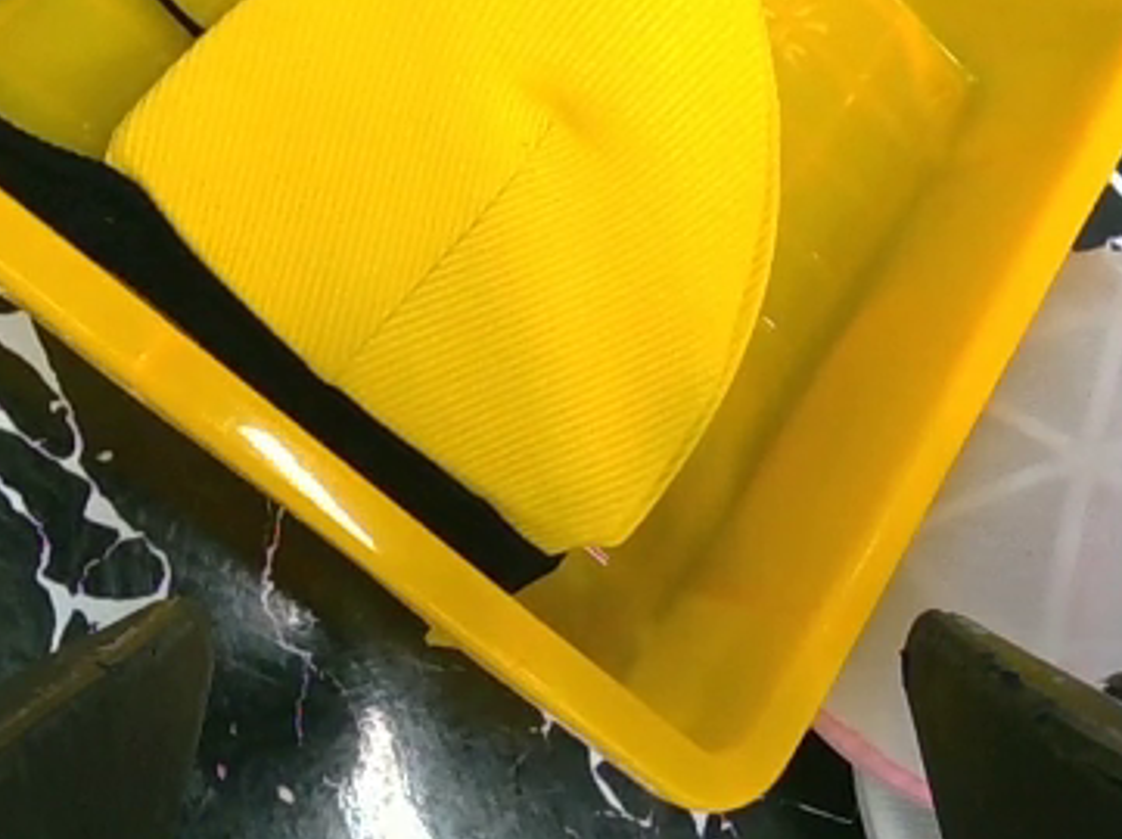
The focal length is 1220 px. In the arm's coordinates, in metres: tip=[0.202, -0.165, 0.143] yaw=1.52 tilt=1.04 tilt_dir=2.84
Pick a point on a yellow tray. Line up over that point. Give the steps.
Yellow tray: at (977, 23)
Going straight down, the gripper lands at: (333, 622)
Error right in the image ≈ 0.173 m
Error up in the image ≈ 0.169 m
Image right, in the arm's axes = (cos(yaw), sin(yaw)) = (cos(1.52), sin(1.52)) = (0.051, 0.999)
Image up, in the arm's axes = (-sin(yaw), cos(yaw)) = (-0.999, 0.051)
Move = error right × image right + error up × image up = 0.173 × (0.051, 0.999) + 0.169 × (-0.999, 0.051) = (-0.160, 0.181) m
Goal = tip + move = (0.202, -0.165) + (-0.160, 0.181) = (0.042, 0.016) m
Length of the move = √((-0.160)² + 0.181²) = 0.242 m
Already lined up (within 0.02 m)? 0.242 ≥ 0.02, so no
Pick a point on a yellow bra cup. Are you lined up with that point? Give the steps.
Yellow bra cup: at (470, 150)
Going straight down, the gripper lands at: (333, 622)
Error right in the image ≈ 0.016 m
Error up in the image ≈ 0.097 m
Image right, in the arm's axes = (cos(yaw), sin(yaw)) = (cos(1.52), sin(1.52)) = (0.051, 0.999)
Image up, in the arm's axes = (-sin(yaw), cos(yaw)) = (-0.999, 0.051)
Move = error right × image right + error up × image up = 0.016 × (0.051, 0.999) + 0.097 × (-0.999, 0.051) = (-0.096, 0.021) m
Goal = tip + move = (0.202, -0.165) + (-0.096, 0.021) = (0.106, -0.144) m
Length of the move = √((-0.096)² + 0.021²) = 0.098 m
Lined up (within 0.02 m)? 0.098 ≥ 0.02, so no
